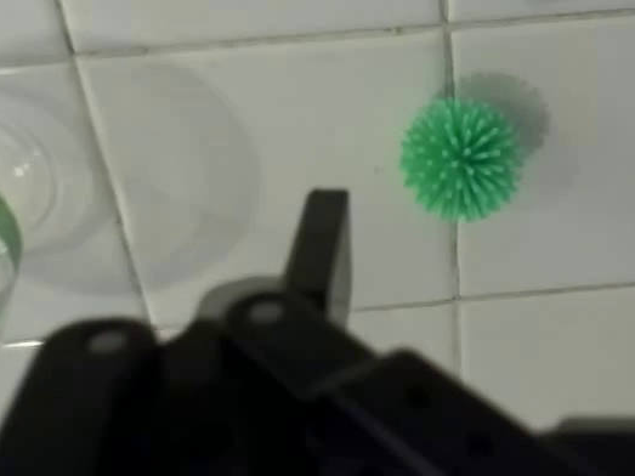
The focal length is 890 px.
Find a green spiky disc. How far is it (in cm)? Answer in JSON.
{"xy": [457, 145], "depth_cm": 27.3}
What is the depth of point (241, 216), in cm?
30.2
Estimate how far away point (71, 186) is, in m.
0.29
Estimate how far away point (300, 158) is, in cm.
29.2
